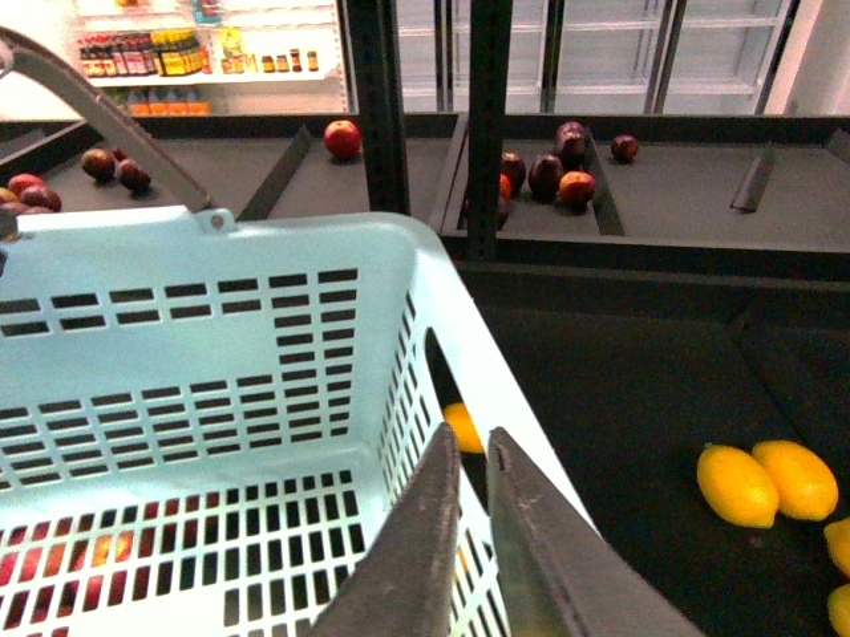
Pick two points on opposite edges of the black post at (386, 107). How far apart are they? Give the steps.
Actual size ≈ 6.0 cm
Edge pixels: (359, 109), (401, 106)
Size in pixels = √((401 - 359)² + (109 - 106)²) = 42 px
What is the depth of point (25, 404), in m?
0.322
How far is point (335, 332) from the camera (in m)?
0.358
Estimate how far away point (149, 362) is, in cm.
33.1
